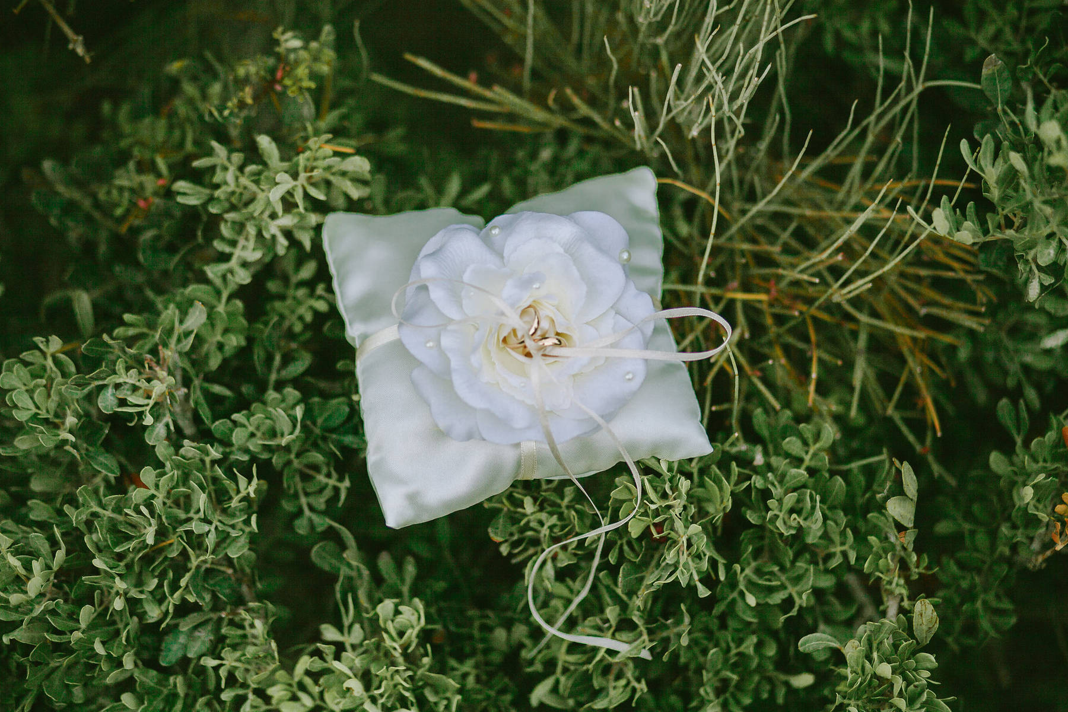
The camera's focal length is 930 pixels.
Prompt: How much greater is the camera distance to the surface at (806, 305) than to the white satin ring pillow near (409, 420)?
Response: 0.11 m

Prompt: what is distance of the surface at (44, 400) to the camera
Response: 0.46 m

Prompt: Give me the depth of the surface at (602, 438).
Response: 0.45 m

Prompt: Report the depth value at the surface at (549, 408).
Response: 0.43 m

